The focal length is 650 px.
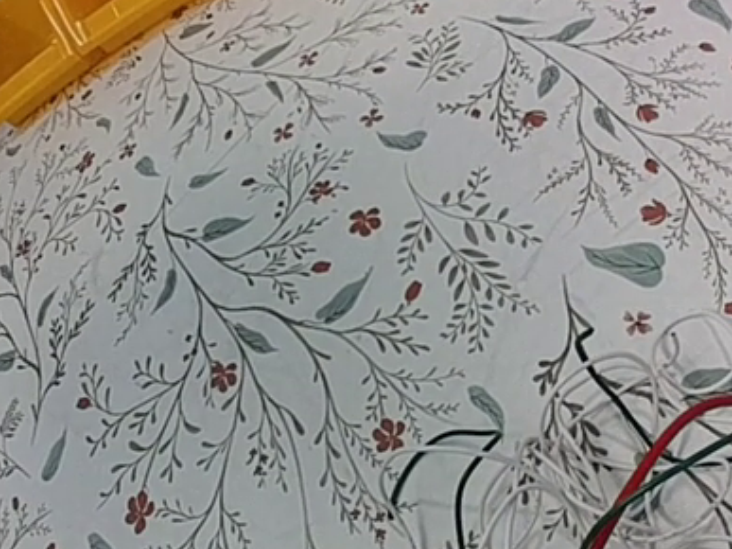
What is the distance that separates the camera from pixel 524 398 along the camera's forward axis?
22.5 centimetres

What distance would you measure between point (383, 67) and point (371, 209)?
0.336 ft

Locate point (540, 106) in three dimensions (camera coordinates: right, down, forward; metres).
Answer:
(0.083, -0.080, 0.294)

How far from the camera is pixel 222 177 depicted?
0.359 m

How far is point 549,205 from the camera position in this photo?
263 millimetres

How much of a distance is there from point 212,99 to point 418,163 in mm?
174

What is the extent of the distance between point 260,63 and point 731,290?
31.7 centimetres

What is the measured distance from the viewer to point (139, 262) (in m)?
0.351

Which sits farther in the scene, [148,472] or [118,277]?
[118,277]

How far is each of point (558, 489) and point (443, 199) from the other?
0.138 meters

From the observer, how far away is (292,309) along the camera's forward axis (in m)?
0.288

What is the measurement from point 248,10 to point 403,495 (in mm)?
377

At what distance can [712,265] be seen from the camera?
0.724 feet

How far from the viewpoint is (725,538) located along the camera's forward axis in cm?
16.6

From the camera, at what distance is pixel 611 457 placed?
202 millimetres

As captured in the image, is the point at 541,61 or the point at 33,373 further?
the point at 33,373

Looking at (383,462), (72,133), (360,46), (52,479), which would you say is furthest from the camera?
(72,133)

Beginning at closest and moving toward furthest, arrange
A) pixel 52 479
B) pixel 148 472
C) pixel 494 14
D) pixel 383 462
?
pixel 383 462 < pixel 148 472 < pixel 52 479 < pixel 494 14

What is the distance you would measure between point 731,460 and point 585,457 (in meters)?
0.050

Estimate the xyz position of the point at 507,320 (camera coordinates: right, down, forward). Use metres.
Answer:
(0.054, 0.017, 0.244)

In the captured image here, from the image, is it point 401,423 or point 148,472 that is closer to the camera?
point 401,423

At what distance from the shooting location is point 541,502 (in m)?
0.203

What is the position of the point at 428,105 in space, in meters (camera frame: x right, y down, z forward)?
(0.032, -0.087, 0.323)
